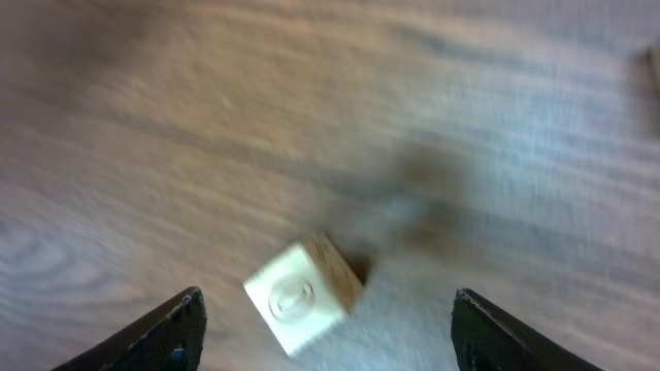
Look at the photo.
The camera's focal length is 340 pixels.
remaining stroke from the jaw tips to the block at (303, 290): 2 cm
